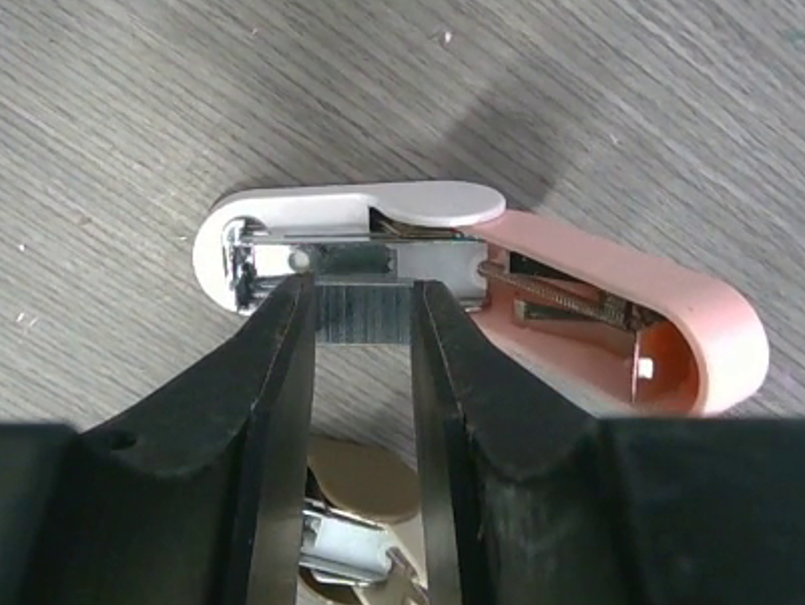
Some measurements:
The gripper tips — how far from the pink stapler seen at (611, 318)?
That's about 5 cm.

